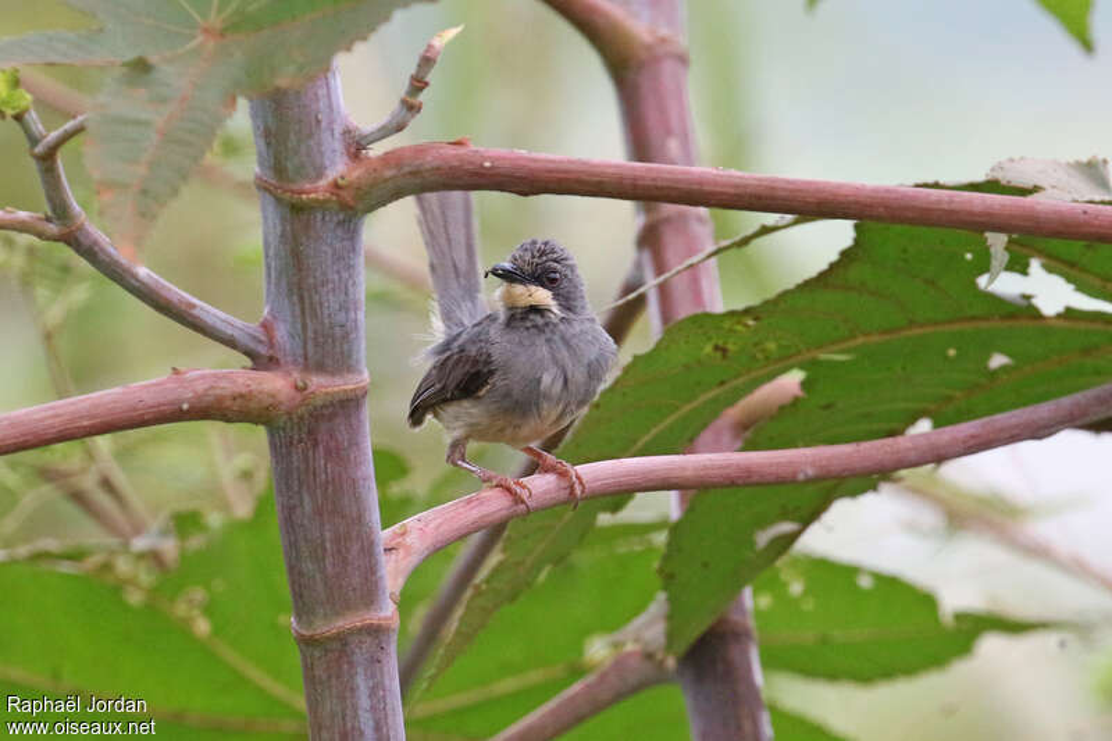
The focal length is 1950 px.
(1) Tell me how far into the scene the green leaf at (859, 623) sits, measured from the camera.
A. 55.6 cm
B. 34.0 cm
Solution: A
